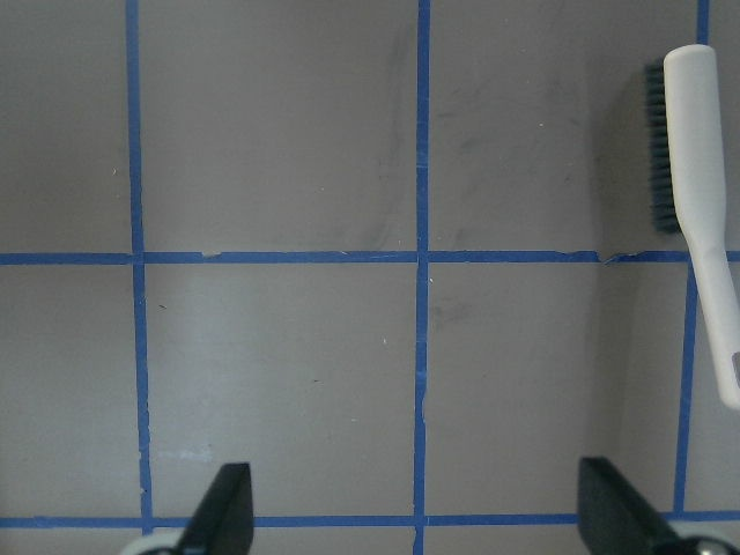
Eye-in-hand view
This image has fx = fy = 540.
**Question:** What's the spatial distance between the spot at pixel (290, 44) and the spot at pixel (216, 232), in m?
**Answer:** 0.168

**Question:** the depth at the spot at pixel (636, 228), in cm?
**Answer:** 46.2

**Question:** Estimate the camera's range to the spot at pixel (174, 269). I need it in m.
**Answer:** 0.460

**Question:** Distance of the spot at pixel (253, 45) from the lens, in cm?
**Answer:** 44.3

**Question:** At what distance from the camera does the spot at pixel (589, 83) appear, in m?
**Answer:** 0.450

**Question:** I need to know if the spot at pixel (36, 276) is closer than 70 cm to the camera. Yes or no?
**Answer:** yes

